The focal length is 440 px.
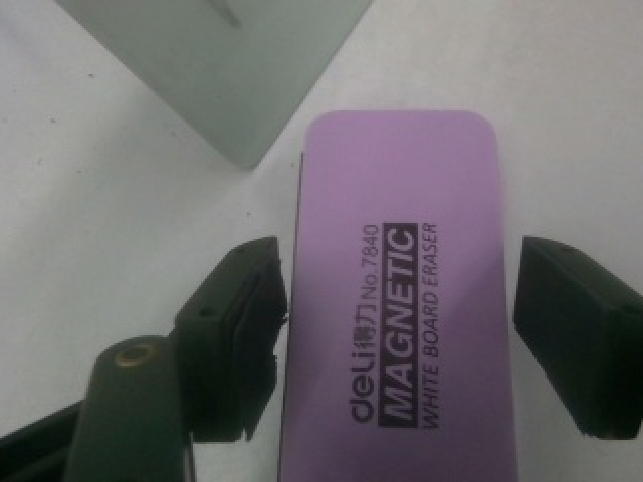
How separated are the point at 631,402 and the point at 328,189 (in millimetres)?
67

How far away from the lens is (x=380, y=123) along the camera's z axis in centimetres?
9.8

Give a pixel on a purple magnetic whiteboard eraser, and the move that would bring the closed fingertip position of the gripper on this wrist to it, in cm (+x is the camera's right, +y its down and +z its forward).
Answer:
(398, 302), offset (-0.4, 0.5, -2.7)

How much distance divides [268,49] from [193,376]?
0.334 feet

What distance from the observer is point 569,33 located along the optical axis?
0.146 metres

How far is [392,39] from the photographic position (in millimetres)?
154

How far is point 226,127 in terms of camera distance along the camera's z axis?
133 millimetres

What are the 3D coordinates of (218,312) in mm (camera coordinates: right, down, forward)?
(-16, 11, 70)

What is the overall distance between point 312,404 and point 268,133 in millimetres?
93

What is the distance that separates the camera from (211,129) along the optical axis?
0.424 feet

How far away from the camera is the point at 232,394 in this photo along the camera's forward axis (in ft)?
0.231

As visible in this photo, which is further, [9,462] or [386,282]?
[386,282]

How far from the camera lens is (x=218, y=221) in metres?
0.143

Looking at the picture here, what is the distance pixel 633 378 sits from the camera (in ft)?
0.210

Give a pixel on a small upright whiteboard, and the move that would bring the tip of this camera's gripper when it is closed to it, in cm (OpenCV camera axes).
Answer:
(224, 61), offset (-4.6, -5.8, 1.2)

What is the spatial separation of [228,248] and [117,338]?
4.2cm

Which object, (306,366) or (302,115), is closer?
(306,366)

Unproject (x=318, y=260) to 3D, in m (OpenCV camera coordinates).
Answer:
(0.000, 0.004, 0.089)

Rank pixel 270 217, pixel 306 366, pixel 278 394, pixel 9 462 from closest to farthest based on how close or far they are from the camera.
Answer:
pixel 9 462 → pixel 306 366 → pixel 278 394 → pixel 270 217
